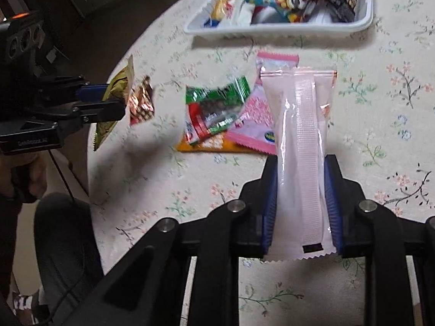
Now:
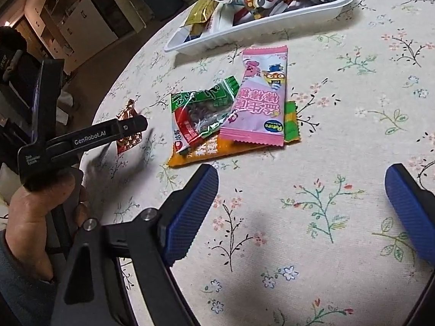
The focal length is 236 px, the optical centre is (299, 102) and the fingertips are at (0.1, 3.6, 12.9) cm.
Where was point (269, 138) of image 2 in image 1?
[267, 147]
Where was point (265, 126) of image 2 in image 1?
[265, 135]
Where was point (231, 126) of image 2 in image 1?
[237, 130]
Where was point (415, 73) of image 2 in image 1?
[406, 113]
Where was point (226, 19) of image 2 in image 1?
[246, 10]
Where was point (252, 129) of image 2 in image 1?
[254, 137]
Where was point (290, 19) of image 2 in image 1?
[306, 30]
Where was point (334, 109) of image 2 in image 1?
[326, 131]
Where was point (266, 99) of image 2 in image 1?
[270, 111]
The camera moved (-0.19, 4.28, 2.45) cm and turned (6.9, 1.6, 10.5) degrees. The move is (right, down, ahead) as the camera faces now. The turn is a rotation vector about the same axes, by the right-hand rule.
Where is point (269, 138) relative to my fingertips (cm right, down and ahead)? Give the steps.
Same point in image 1: (267, 147)
Lens distortion: small
With the camera's turn undone = (267, 147) rotated by (-6.9, -1.6, -10.5) degrees = (271, 183)
Parallax in y = 183 - 138 = 45 px
Pixels from centre = 183 - 102 = 81 px
Depth = (focal length · move down - pixels from centre · move ahead) / parallax = (236 · 4.28 - 81 · 2.45) / 45 = (1010.08 - 198.45) / 45 = 811.63 / 45 = 18.0 cm
Right of the camera = (x - centre x) · depth / focal length = (269 - 299) · 18.0 / 236 = -2.3 cm
Down from the camera = (y - centre y) · depth / focal length = (138 - 102) · 18.0 / 236 = 2.7 cm
Offset = (right, down, depth) - fingertips = (-2.3, 2.7, 18.0) - (0.1, 3.6, 12.9) = (-2.4, -0.9, 5.1) cm
Would closing now pinch that exact spot? no
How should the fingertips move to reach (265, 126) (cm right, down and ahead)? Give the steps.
Same point in image 1: (265, 135)
Lens distortion: small
With the camera's turn undone = (265, 135) rotated by (-6.9, -1.6, -10.5) degrees = (267, 171)
Parallax in y = 171 - 126 = 45 px
Pixels from centre = 171 - 102 = 69 px
Depth = (focal length · move down - pixels from centre · move ahead) / parallax = (236 · 4.28 - 69 · 2.45) / 45 = (1010.08 - 169.05) / 45 = 841.03 / 45 = 18.7 cm
Right of the camera = (x - centre x) · depth / focal length = (265 - 299) · 18.7 / 236 = -2.7 cm
Down from the camera = (y - centre y) · depth / focal length = (126 - 102) · 18.7 / 236 = 1.9 cm
Offset = (right, down, depth) - fingertips = (-2.7, 1.9, 18.7) - (0.1, 3.6, 12.9) = (-2.8, -1.7, 5.8) cm
Would closing now pinch that exact spot? no
